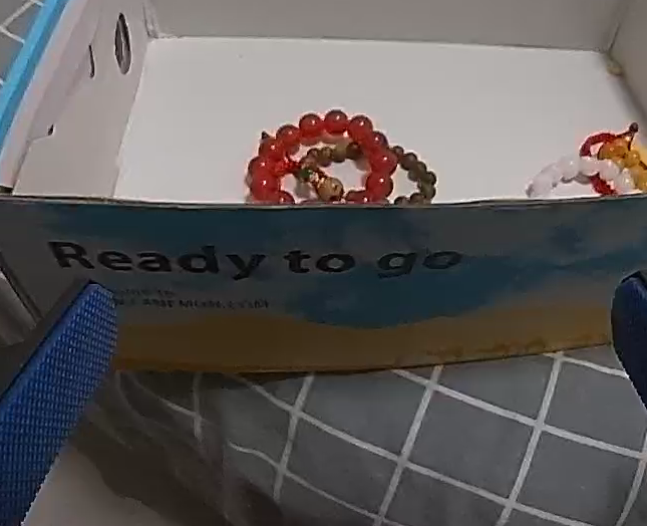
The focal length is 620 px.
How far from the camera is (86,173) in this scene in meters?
0.259

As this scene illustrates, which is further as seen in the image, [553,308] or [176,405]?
[176,405]

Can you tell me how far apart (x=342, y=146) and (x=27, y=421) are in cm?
25.7

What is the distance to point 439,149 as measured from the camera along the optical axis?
0.335m

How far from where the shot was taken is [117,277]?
7.44 inches

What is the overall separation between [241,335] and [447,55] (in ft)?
0.822

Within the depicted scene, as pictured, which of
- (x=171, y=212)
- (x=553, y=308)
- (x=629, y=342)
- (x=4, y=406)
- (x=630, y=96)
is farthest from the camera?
(x=630, y=96)

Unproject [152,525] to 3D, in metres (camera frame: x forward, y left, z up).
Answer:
(0.727, 0.217, -0.347)

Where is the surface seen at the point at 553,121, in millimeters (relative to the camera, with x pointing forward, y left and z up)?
(354, -141, 83)

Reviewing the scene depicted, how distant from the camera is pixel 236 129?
0.334 m

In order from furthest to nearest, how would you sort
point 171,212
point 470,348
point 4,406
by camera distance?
1. point 470,348
2. point 171,212
3. point 4,406

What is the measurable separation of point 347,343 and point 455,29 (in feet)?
0.803

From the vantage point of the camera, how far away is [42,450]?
0.290 ft

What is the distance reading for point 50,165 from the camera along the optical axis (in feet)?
0.701

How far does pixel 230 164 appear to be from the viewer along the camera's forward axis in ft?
1.047

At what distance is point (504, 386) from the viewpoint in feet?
0.851

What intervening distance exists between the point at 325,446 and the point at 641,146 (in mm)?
260

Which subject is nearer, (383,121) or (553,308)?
(553,308)

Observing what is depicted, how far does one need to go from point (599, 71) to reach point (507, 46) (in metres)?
0.069

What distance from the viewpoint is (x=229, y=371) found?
0.852 ft

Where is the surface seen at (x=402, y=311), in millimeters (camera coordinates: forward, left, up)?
(218, -28, -18)

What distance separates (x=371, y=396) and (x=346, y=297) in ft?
0.245

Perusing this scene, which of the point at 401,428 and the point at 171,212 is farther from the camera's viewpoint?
the point at 401,428
